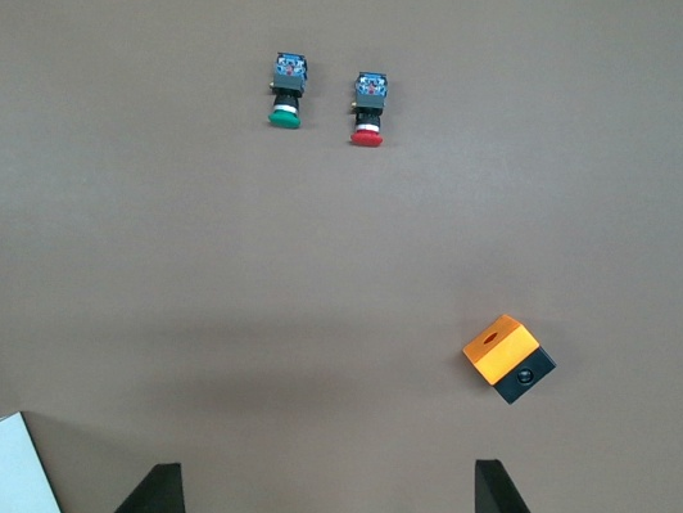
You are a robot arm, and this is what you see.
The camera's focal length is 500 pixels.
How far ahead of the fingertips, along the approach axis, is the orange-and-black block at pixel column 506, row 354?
39.9 cm along the approach axis.
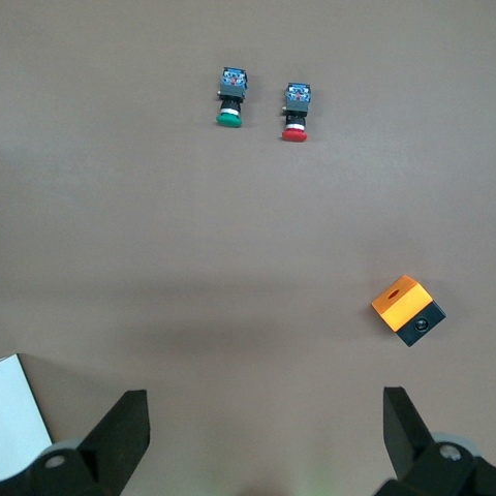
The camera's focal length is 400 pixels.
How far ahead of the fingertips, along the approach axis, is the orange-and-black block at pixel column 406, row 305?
40.2 cm along the approach axis.
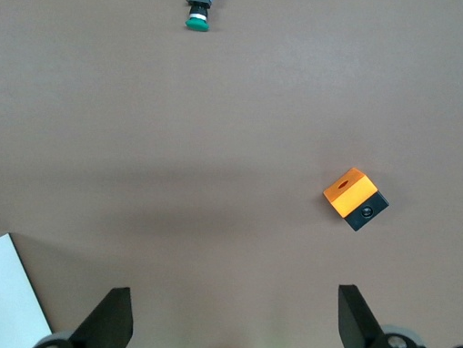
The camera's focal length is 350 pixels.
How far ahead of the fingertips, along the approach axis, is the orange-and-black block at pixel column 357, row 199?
40.1 cm along the approach axis.
